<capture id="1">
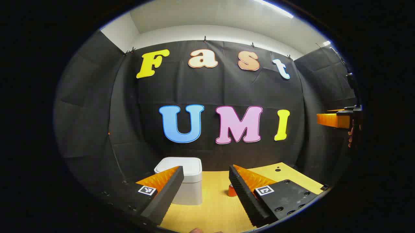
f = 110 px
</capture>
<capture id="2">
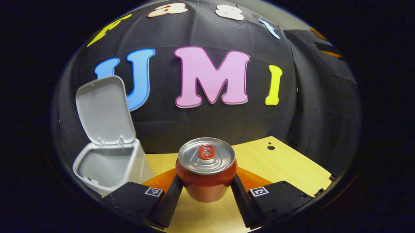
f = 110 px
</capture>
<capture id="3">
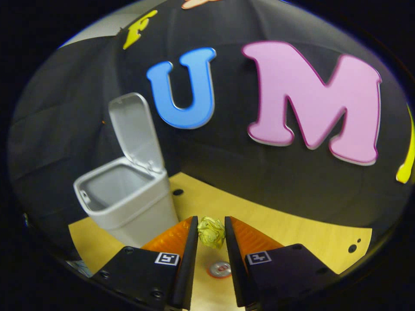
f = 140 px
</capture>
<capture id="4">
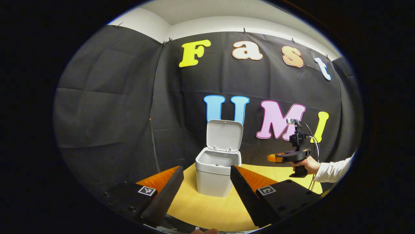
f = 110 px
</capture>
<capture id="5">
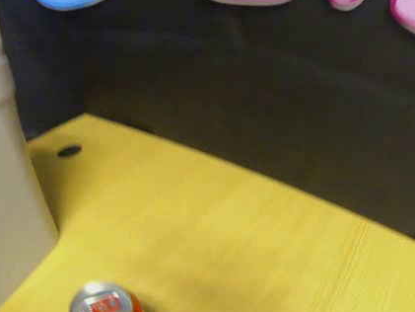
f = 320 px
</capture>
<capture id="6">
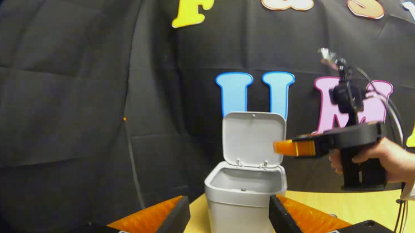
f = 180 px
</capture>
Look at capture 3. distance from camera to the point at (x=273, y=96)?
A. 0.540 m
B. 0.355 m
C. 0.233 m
C
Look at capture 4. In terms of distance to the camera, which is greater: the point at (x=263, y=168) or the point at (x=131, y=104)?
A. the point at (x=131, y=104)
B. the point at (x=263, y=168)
B
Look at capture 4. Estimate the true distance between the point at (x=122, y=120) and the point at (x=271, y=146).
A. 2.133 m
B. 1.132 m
B
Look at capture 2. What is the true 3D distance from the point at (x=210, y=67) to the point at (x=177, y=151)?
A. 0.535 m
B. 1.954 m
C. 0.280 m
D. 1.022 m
A
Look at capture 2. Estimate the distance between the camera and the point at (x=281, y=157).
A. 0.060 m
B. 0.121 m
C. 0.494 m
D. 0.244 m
C
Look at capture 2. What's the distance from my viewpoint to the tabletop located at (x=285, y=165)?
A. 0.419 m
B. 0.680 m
A
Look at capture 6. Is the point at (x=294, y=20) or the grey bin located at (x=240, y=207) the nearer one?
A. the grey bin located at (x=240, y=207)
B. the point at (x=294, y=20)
A
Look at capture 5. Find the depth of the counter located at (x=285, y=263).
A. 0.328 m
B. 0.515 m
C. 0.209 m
A
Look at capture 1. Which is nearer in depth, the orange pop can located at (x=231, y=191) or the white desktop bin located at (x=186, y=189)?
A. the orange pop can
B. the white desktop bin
B
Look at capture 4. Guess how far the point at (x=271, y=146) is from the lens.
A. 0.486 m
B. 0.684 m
B
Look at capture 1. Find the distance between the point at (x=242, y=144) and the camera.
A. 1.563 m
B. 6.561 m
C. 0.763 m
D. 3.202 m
C
